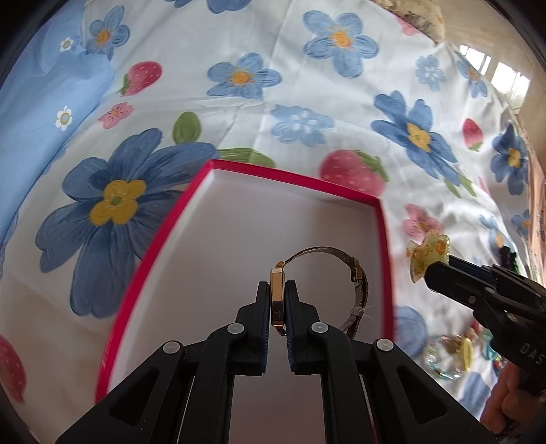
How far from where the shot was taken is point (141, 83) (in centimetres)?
30.4

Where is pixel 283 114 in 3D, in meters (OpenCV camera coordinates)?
(0.012, -0.205, 0.320)

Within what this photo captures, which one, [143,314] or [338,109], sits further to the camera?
[338,109]

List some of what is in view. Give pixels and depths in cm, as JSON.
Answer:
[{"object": "gold-cased wristwatch", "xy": [277, 296], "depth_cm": 10.7}, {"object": "clip", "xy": [427, 254], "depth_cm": 11.8}, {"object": "red-rimmed box", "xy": [290, 178], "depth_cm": 24.0}]

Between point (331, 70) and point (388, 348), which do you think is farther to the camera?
point (331, 70)

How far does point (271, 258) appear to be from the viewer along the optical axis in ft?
0.65

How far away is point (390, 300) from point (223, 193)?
8.16 inches

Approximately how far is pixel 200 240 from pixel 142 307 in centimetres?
8.8

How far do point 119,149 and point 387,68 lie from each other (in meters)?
0.57

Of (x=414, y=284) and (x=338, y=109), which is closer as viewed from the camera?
(x=414, y=284)

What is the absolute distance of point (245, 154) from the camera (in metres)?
0.28

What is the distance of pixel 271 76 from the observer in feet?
1.10

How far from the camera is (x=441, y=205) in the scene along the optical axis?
0.28 meters

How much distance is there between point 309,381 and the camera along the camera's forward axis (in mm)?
136

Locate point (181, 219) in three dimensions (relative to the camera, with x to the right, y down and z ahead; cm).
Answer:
(-9.7, -1.5, 19.9)

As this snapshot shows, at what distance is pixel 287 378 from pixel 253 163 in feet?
0.84

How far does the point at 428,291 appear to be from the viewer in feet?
0.63

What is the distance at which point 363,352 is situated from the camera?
6.7cm
